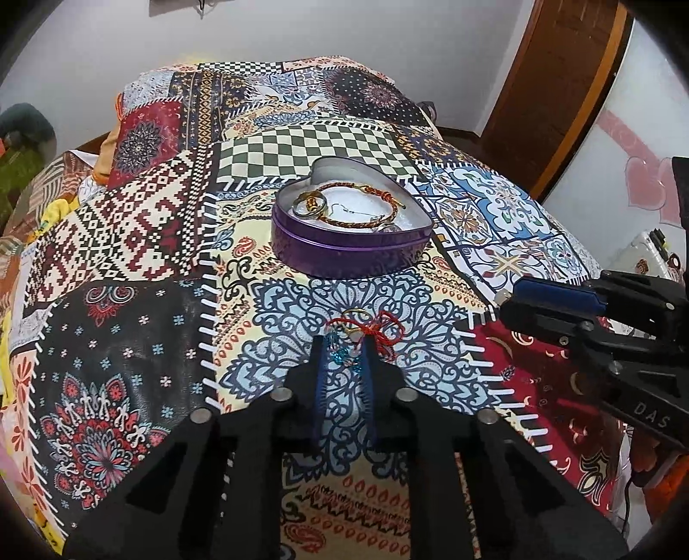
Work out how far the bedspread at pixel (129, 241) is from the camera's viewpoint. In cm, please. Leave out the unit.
15.7

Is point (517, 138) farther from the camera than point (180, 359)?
Yes.

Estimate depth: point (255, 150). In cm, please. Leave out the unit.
22.0

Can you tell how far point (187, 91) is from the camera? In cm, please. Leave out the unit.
37.4

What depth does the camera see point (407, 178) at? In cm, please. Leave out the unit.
25.5

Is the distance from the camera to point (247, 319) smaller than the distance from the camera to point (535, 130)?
Yes.

